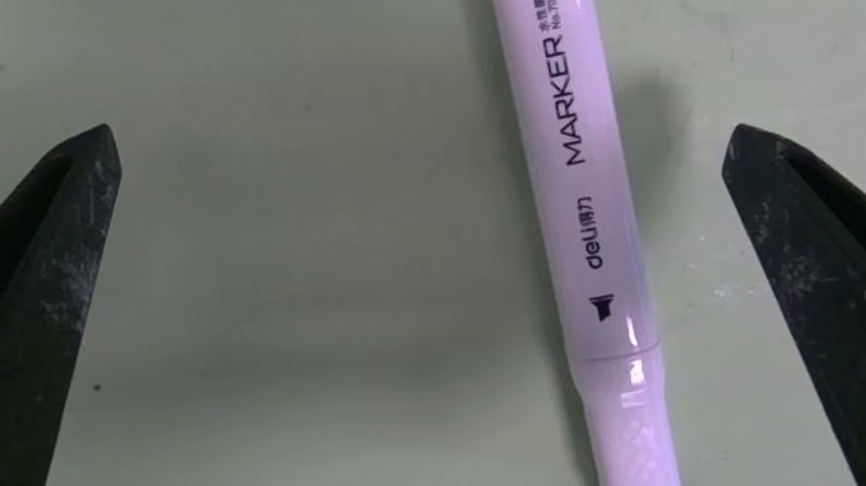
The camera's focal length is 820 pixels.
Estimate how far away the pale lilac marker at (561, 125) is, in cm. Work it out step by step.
Physical size ≈ 1.6 cm
Edge pixels: (521, 133), (617, 115)
Size in pixels = √((617 − 521)² + (133 − 115)²) = 98 px
Depth = focal length × physical size / size in pixels = 820 × 1.6 / 98 = 13.4 cm
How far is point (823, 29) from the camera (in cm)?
14.1
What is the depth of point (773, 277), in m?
0.111
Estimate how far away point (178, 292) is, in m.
0.159
